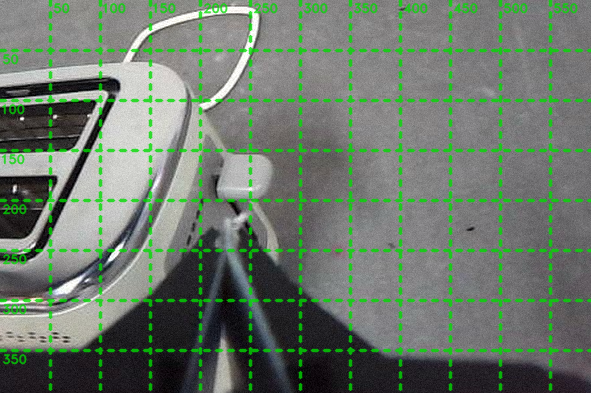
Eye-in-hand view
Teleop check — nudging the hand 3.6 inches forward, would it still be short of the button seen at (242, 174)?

yes

